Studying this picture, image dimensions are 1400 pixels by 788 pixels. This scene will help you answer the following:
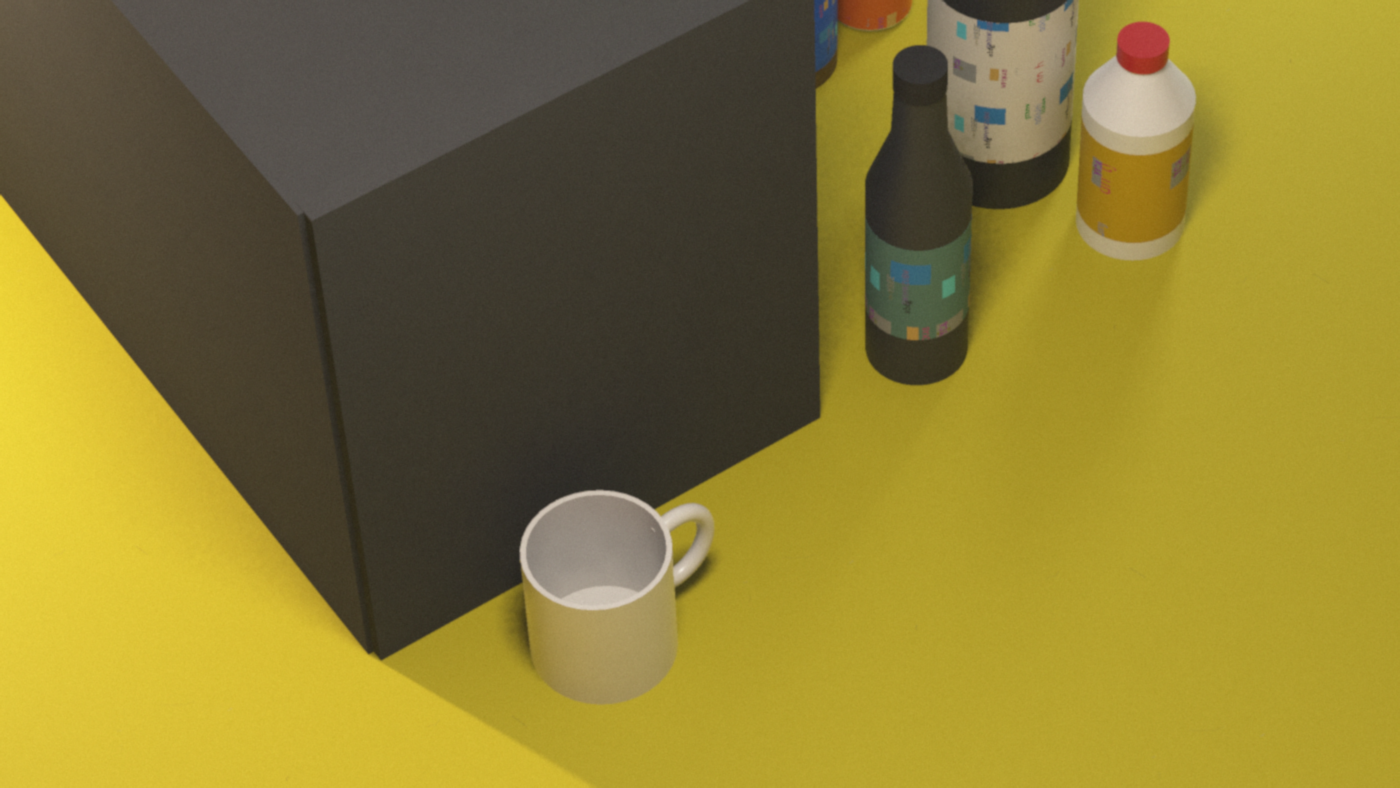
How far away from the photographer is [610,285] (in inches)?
81.35

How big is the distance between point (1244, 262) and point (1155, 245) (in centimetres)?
5.4

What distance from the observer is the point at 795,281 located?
7.098 ft

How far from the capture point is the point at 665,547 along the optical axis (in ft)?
6.928

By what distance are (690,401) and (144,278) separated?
0.314 metres

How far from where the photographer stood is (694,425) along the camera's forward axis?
2.195 metres

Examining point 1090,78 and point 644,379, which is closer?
point 644,379

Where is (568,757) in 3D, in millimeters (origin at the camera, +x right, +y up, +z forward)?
(-71, -195, 2115)

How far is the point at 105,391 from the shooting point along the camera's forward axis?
2.296 metres

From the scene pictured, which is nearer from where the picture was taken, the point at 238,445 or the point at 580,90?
the point at 580,90

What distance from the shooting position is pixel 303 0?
199.4 centimetres

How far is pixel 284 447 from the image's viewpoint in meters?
2.113

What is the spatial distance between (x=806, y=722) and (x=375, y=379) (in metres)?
0.315

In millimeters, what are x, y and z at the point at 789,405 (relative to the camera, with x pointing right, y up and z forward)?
(51, -7, 2238)

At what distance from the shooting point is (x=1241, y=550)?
219.2cm

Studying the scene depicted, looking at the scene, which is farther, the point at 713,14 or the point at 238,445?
the point at 238,445

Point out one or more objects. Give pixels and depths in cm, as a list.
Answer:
- mug [606,592]: 218.2 cm

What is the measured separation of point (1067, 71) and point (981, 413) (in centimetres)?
21.2
